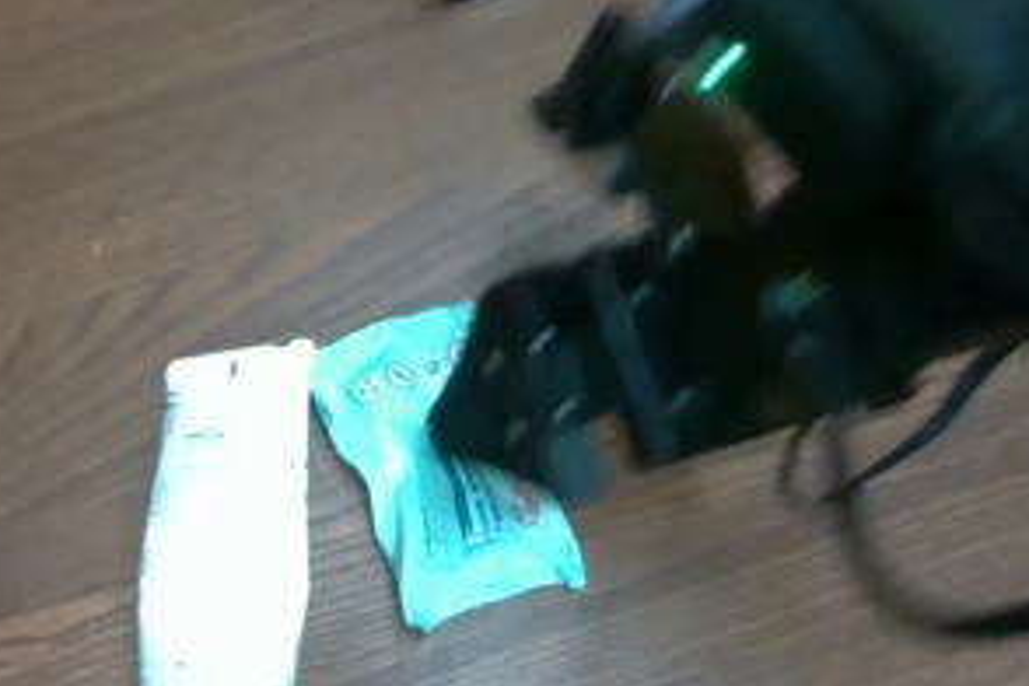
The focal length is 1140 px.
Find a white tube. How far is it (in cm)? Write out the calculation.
Position in the image: (225, 533)
Opposite edges: (141, 620), (302, 624)
Span in the image = √((302 − 141)² + (624 − 620)²) = 161 px
Actual span ≈ 6.2 cm
Depth = focal length × actual span / span in the image = 1140 × 6.2 / 161 = 43.9 cm
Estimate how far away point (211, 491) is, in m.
0.45
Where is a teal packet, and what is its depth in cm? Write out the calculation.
Position in the image: (474, 530)
Opposite edges: (384, 324), (499, 598)
Span in the image = √((499 − 384)² + (598 − 324)²) = 297 px
Actual span ≈ 12.4 cm
Depth = focal length × actual span / span in the image = 1140 × 12.4 / 297 = 47.6 cm
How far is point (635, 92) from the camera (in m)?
0.34
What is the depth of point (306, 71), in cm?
54.1
